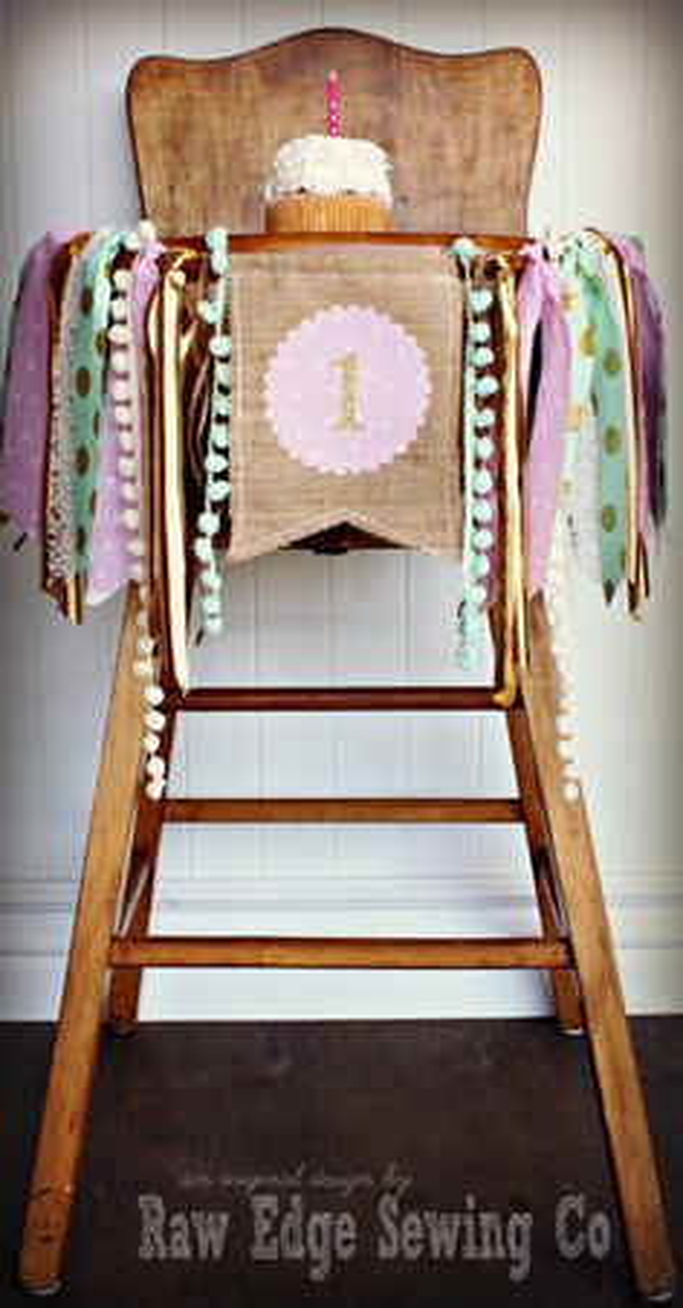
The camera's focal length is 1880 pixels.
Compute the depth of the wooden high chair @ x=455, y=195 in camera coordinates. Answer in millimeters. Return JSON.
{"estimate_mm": 1605}
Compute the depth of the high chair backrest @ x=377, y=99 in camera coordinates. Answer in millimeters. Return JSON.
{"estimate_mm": 1603}
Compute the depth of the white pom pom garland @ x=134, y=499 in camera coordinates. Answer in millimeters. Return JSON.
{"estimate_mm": 1240}
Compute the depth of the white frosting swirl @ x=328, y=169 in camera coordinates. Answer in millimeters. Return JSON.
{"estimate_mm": 1298}
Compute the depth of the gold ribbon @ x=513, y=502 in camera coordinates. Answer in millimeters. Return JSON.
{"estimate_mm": 1209}
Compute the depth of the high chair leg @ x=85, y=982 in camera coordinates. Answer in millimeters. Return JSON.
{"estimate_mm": 1285}
